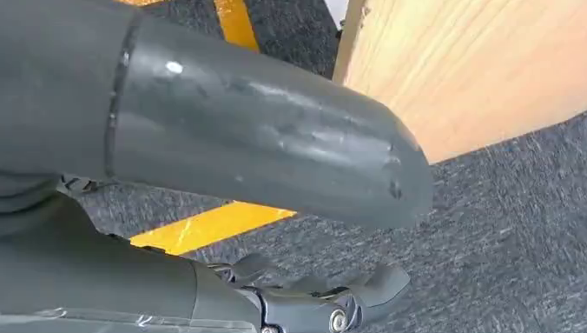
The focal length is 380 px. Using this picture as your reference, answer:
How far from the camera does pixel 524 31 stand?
0.741ft

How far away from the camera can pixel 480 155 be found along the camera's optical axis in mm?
709

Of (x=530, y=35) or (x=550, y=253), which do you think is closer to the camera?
(x=530, y=35)

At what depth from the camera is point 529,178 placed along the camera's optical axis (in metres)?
0.698

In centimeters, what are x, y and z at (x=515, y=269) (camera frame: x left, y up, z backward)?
(-40.9, -18.9, -66.1)

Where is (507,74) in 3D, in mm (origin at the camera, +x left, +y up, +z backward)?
(-174, 75, -298)

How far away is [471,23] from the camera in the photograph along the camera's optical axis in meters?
0.193

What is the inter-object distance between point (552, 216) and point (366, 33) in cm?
70.5

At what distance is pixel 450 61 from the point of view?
0.769 feet

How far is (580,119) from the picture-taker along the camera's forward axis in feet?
2.382

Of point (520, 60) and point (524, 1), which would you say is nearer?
point (524, 1)

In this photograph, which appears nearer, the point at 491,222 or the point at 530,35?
the point at 530,35

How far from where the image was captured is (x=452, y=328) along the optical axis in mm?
640

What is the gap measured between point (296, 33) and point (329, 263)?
45.0cm

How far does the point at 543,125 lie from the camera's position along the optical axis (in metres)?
0.685

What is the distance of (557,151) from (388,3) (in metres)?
0.738

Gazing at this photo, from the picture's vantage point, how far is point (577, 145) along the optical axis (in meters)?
0.713

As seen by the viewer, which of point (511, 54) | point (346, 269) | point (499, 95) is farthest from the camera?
point (346, 269)

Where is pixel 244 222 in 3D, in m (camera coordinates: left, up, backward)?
(0.086, -0.100, -0.675)

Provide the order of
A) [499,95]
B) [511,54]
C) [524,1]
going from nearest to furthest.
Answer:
[524,1], [511,54], [499,95]

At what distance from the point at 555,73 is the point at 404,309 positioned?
459 mm

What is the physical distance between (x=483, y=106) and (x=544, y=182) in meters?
0.437

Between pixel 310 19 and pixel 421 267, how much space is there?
1.724 ft
